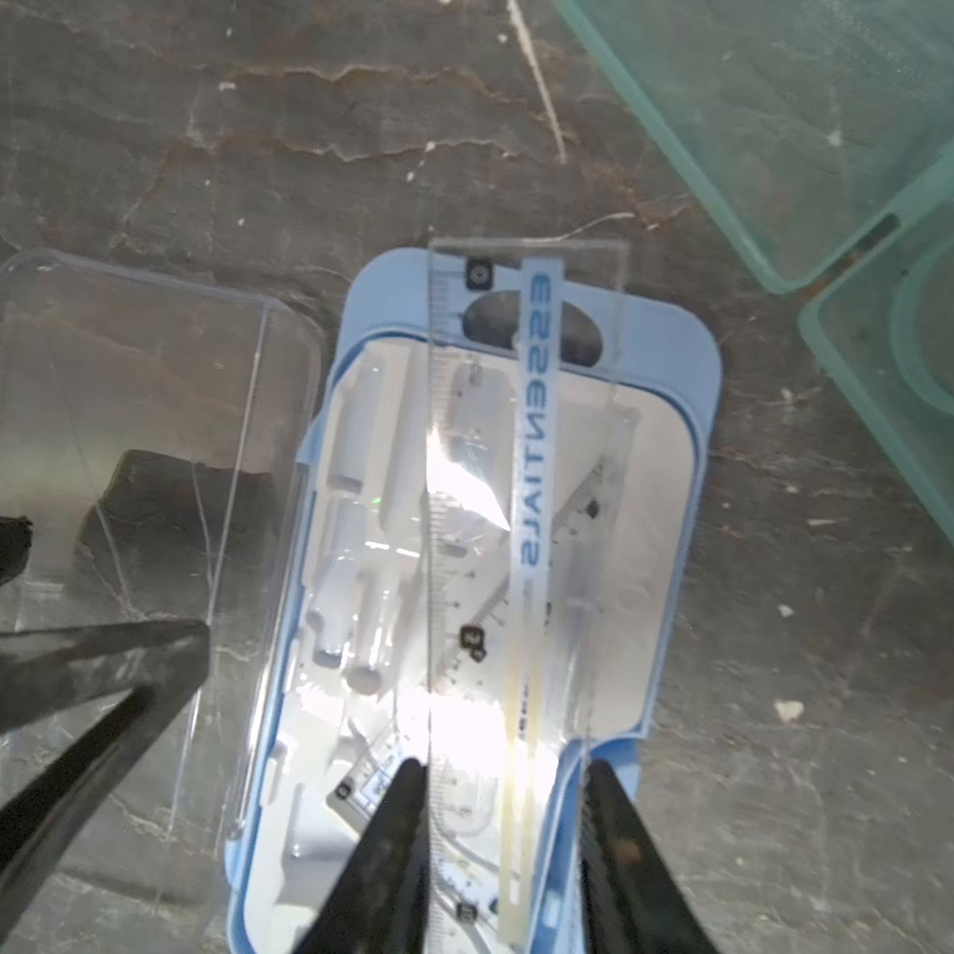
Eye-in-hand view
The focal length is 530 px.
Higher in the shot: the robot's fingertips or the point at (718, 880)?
the robot's fingertips
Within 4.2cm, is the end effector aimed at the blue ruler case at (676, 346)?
no
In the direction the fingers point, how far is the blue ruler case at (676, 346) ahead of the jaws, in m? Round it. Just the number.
0.08
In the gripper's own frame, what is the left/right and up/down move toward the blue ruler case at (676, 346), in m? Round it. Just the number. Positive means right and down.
(0.04, -0.05)
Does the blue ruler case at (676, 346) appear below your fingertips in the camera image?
no
